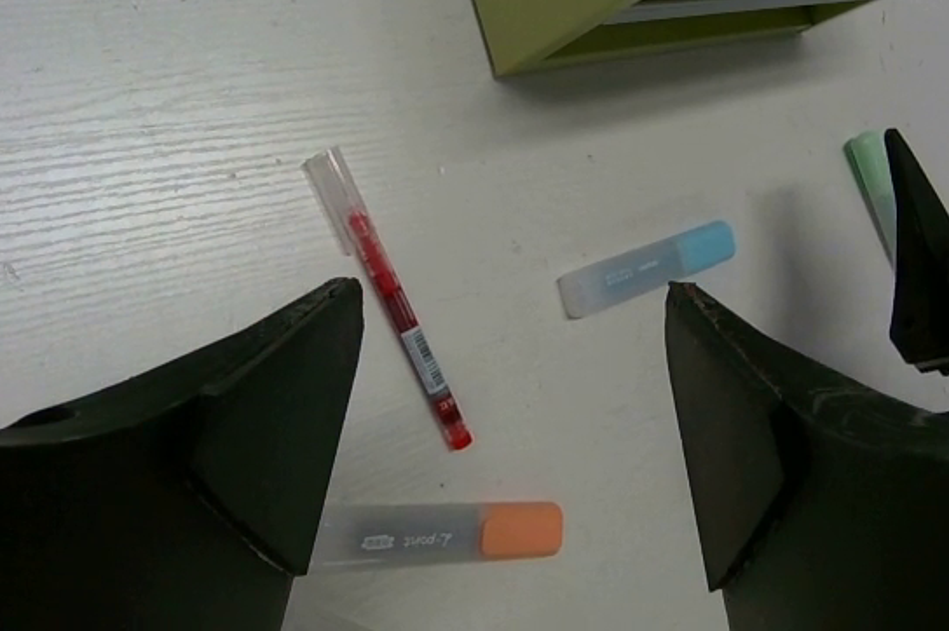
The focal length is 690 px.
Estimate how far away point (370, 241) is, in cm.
29.1
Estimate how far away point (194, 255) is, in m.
0.26
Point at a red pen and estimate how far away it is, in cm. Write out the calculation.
Location: (328, 173)
Edges: (319, 154), (465, 446)
Size in the image = √((465 − 319)² + (446 − 154)²) = 326 px
Actual size ≈ 14.0 cm
Depth = focal length × actual size / size in the image = 690 × 14.0 / 326 = 29.6 cm
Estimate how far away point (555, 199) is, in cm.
35.6
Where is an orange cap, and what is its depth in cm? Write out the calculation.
Location: (518, 530)
Edges: (521, 504), (521, 556)
Size in the image = 556 − 504 = 52 px
Actual size ≈ 2.2 cm
Depth = focal length × actual size / size in the image = 690 × 2.2 / 52 = 29.2 cm
